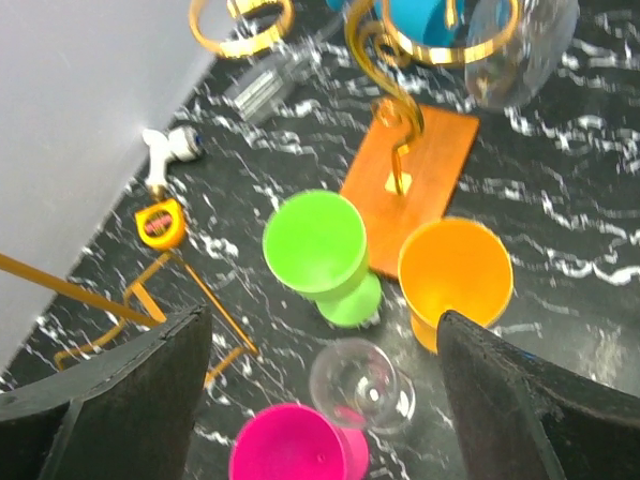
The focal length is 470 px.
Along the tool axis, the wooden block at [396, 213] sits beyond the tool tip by 0.29 m.
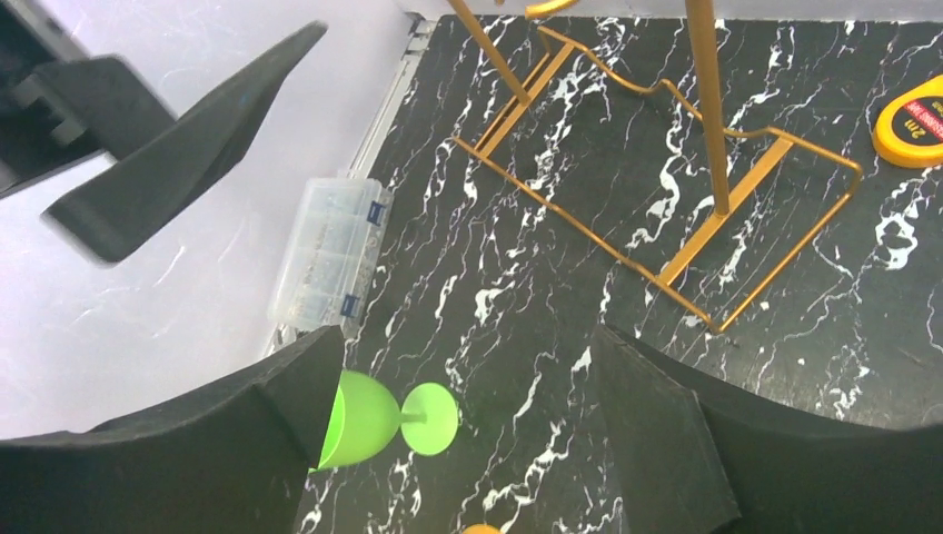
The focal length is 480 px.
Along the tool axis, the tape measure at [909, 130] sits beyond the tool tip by 0.22 m.
